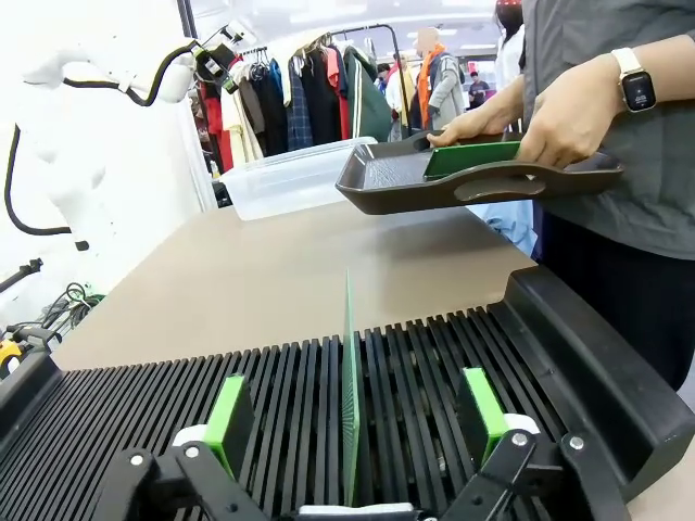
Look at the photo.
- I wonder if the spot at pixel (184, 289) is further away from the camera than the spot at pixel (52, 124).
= Nope
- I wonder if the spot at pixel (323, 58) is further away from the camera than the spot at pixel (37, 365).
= Yep
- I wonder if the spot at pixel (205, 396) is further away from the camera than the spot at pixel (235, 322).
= Nope
